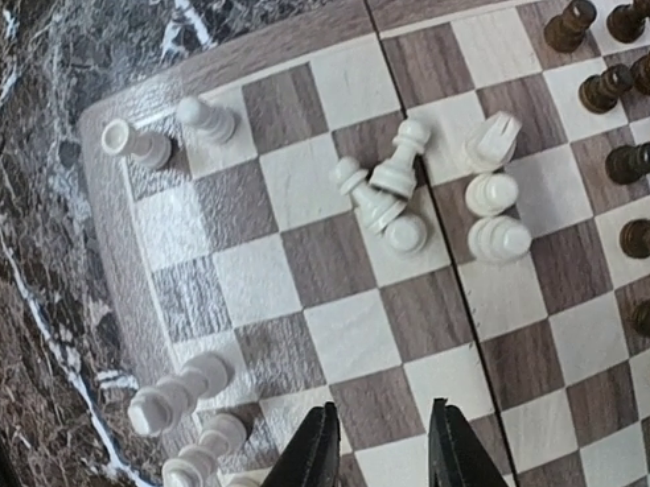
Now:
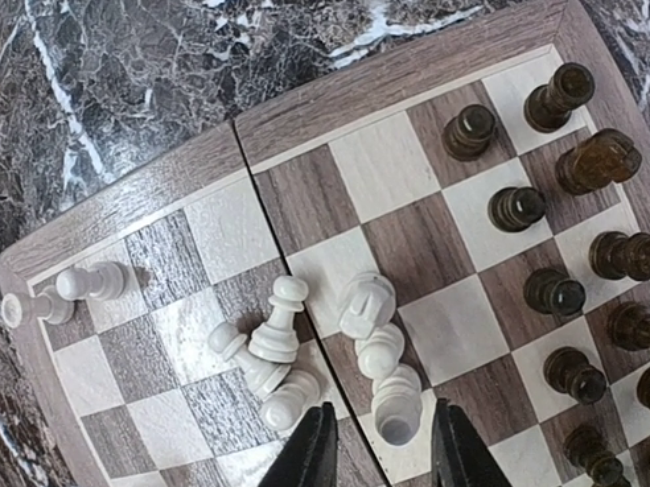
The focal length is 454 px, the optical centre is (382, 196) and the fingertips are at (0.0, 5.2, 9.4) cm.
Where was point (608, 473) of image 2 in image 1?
out of view
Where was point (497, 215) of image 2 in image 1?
[587, 96]
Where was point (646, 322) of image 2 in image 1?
out of view
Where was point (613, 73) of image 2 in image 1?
out of view
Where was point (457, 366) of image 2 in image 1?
[550, 223]
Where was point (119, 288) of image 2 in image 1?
[229, 132]
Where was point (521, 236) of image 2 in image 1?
[604, 118]
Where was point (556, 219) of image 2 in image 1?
[631, 111]
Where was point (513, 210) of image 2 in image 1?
[609, 80]
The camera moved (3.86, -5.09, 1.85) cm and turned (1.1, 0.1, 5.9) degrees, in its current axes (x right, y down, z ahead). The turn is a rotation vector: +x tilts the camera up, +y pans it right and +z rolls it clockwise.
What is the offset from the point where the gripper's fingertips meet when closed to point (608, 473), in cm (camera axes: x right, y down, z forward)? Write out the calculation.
Match in image 1: out of view, so can't triangulate
Depth ≈ 11.5 cm
Right of the camera ≈ 7.3 cm
Down from the camera ≈ 8.9 cm
From the fingertips = (right, down, depth) − fingertips = (7.3, 8.9, 11.5) − (0.0, 5.2, 9.4) = (7.3, 3.7, 2.1) cm
Between the fingers? no
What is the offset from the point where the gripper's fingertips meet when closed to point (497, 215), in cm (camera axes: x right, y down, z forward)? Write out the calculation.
Match in image 1: (587, 96)
Lens distortion: too large to triangulate
Depth ≈ 14.3 cm
Right of the camera = (x − centre x) × depth ÷ focal length = (497 − 382) × 14.3 ÷ 454 = 3.6 cm
Down from the camera = (y − centre y) × depth ÷ focal length = (215 − 196) × 14.3 ÷ 454 = 0.6 cm
From the fingertips = (right, down, depth) − fingertips = (3.6, 0.6, 14.3) − (0.0, 5.2, 9.4) = (3.6, -4.6, 4.9) cm
Between the fingers? no
